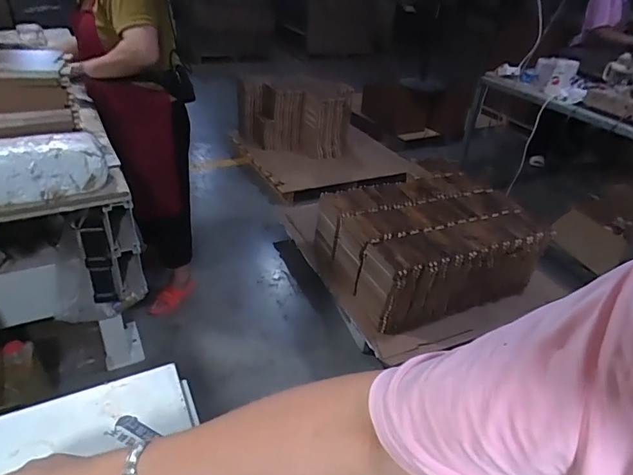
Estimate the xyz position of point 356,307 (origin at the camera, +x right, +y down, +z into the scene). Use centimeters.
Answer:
(17.8, 30.7, 197.2)

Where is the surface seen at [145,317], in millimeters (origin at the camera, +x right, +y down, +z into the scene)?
(-746, 352, 2010)

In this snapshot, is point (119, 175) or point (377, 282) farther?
point (377, 282)

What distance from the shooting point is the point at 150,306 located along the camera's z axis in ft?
6.66

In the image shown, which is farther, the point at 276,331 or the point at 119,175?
the point at 276,331

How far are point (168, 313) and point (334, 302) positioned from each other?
74.9cm

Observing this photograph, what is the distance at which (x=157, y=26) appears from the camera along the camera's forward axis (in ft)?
4.57

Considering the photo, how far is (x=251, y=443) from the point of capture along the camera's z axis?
0.33 metres

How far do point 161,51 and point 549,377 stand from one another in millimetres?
1542

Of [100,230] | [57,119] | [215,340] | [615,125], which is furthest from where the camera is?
[615,125]

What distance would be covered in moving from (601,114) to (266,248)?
1.92 metres

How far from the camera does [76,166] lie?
3.106 feet

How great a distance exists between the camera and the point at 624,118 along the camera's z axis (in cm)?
216.2

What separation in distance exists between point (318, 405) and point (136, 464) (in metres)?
0.14

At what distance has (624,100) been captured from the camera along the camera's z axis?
7.460 ft

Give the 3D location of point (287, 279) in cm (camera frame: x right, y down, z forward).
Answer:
(-14.9, 22.4, 239.9)

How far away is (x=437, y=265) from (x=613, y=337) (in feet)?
5.34

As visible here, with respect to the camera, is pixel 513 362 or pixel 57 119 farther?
pixel 57 119

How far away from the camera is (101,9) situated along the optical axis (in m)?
1.40

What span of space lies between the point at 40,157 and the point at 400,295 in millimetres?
1262

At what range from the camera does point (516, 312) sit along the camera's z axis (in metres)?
2.19

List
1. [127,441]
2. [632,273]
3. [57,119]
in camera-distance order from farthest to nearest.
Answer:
[57,119] > [127,441] > [632,273]

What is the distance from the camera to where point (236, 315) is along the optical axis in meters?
2.12
